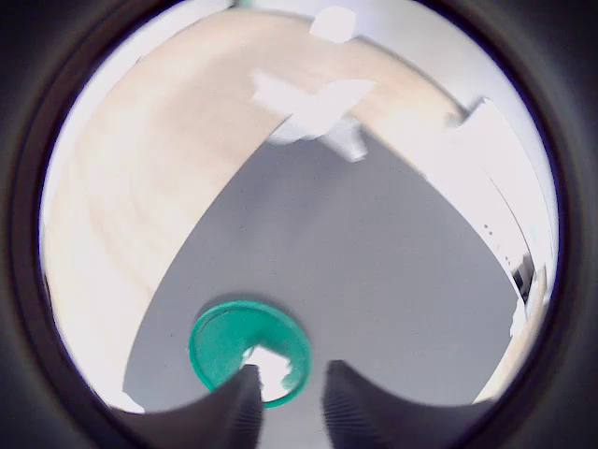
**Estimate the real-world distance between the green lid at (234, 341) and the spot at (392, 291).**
11.5 centimeters

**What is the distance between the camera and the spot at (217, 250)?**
16.9 centimeters

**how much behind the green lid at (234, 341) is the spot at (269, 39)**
5.0 centimeters

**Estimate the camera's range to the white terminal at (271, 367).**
15.7 centimeters

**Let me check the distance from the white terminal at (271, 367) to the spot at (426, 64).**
32.3 centimeters

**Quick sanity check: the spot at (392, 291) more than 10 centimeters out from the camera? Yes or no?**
yes

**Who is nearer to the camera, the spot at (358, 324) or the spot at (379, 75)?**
the spot at (358, 324)

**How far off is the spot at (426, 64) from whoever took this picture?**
18.3 centimeters

